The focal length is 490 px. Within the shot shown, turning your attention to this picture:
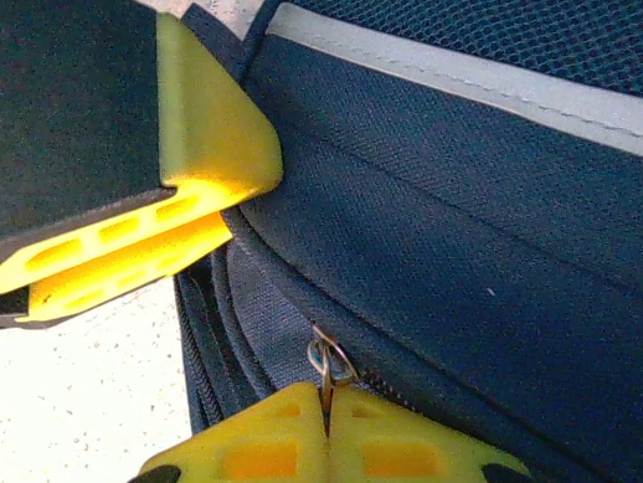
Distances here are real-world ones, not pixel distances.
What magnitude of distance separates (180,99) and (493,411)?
0.234 feet

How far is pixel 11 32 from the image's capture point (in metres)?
0.07

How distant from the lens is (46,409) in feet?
0.88

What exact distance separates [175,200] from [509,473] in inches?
2.54

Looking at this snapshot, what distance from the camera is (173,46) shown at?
87 mm

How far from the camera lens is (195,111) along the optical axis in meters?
0.09

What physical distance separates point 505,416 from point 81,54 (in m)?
0.09

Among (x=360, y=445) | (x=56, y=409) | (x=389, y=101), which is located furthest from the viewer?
(x=56, y=409)

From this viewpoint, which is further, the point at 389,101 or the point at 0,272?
the point at 389,101

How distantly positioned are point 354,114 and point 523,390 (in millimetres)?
64

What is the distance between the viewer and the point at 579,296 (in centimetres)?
7.5

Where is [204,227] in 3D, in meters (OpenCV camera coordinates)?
(-0.028, -0.003, 0.117)

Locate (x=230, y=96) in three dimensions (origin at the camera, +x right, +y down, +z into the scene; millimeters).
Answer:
(-19, -30, 99)

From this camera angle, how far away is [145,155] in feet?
0.26

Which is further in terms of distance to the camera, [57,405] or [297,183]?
[57,405]

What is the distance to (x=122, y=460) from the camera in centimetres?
24.1

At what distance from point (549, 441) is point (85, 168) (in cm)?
7.9

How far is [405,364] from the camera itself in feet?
0.26

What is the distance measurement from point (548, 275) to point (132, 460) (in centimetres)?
23.1

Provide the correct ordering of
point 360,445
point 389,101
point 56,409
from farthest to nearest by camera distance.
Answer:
point 56,409, point 389,101, point 360,445

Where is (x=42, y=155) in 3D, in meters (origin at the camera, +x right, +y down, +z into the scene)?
(-0.041, -0.013, 0.071)

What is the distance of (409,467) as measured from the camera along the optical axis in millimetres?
72

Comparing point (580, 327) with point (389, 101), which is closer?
point (580, 327)
